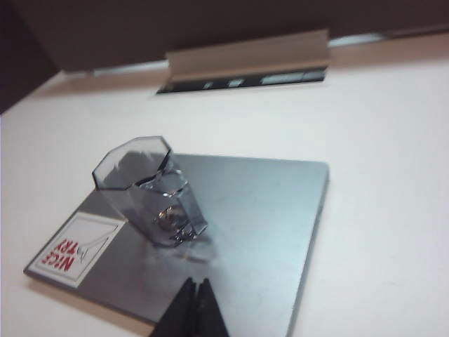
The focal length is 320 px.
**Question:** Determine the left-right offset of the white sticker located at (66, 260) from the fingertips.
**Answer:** Left 0.188 m

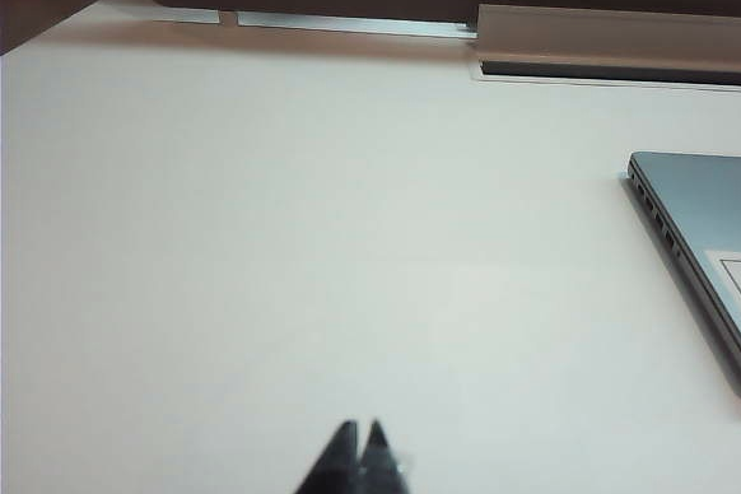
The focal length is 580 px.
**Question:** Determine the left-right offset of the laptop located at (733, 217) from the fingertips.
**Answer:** Right 0.216 m

